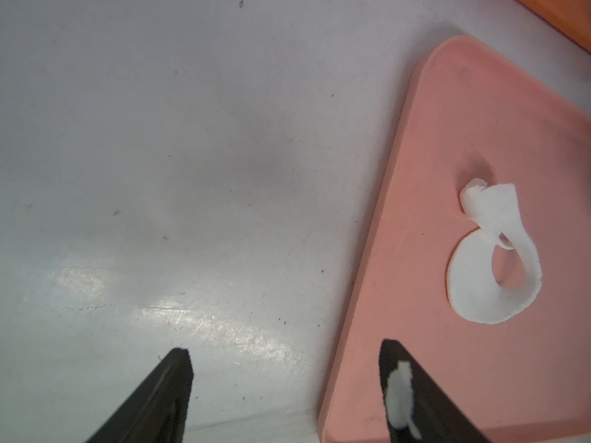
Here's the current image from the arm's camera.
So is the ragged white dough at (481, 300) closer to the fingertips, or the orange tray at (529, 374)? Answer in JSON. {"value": "ragged white dough"}
